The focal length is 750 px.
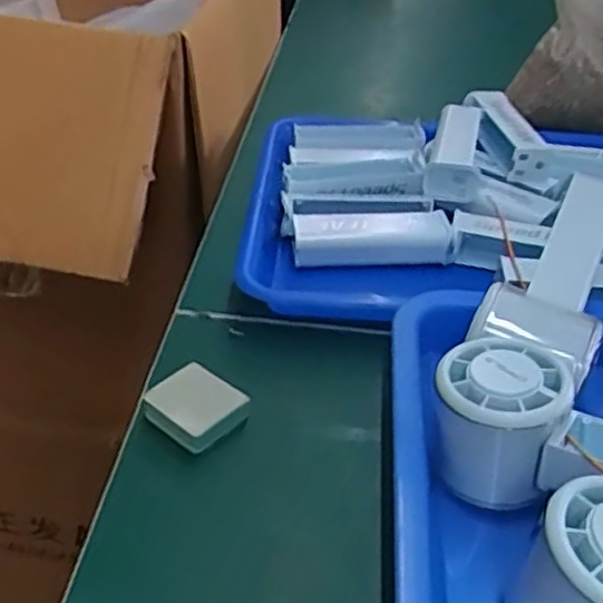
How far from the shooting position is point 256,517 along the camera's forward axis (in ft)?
1.112

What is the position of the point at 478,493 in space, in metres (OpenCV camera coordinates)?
(0.080, 0.086, 0.334)

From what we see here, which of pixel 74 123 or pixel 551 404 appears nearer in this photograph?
pixel 551 404

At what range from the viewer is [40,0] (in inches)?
33.39

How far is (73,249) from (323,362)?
0.654ft

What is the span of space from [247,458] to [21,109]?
332 mm

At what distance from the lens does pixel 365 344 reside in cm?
43.4

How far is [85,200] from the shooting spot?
51.3cm

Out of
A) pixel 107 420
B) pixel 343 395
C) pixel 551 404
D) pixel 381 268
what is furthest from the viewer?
pixel 107 420

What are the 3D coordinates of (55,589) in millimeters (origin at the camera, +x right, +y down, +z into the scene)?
(-311, 363, 935)

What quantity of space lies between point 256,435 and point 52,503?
577mm

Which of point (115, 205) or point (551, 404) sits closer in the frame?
point (551, 404)

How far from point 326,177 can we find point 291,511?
0.263 metres

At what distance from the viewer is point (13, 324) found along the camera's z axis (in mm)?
693

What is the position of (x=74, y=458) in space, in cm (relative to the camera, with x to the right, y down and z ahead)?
(-23.7, 16.4, 77.5)

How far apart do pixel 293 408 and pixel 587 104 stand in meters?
0.425

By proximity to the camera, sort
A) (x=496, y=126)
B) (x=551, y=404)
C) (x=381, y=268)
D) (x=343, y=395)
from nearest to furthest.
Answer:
(x=551, y=404)
(x=343, y=395)
(x=381, y=268)
(x=496, y=126)

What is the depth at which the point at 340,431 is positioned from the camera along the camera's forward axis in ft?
1.253

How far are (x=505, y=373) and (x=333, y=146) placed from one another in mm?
304

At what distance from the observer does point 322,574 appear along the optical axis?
316 millimetres

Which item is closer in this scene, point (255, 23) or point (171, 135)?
point (171, 135)

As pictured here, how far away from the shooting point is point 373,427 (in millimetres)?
382

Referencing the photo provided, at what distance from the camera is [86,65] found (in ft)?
1.788
